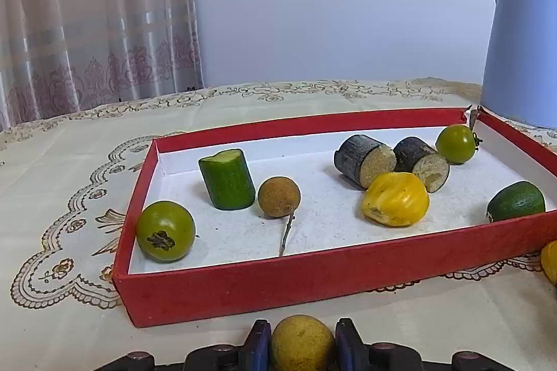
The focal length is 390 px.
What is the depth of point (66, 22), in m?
0.718
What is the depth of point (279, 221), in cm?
25.0
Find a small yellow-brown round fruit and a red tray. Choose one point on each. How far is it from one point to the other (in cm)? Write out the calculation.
Small yellow-brown round fruit: at (279, 196), depth ≈ 24.1 cm
Red tray: at (177, 295), depth ≈ 16.7 cm
Offset in the image plane ≈ 6.7 cm
Depth offset = 24.1 − 16.7 = 7.4 cm
Total distance = √(offset in the image plane² + depth offset²) = √(6.7² + 7.4²) = 10.0 cm
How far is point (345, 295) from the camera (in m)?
0.193
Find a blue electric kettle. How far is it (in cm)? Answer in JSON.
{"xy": [536, 82], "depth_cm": 42.6}
